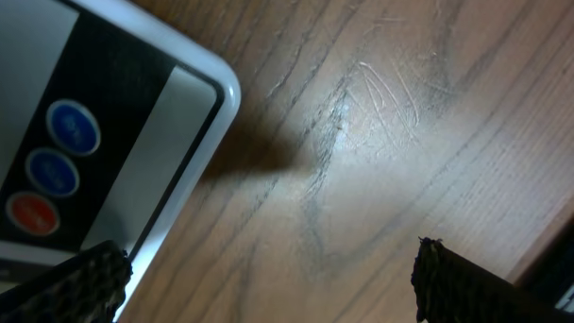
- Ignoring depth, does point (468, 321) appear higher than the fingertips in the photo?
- No.
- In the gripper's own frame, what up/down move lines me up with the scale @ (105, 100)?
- Move the gripper 0.050 metres up.
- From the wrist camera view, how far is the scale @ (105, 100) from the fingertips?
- My estimate: 0.066 metres.
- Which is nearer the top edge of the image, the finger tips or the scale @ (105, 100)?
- The scale @ (105, 100) is closer to the top edge than the finger tips.
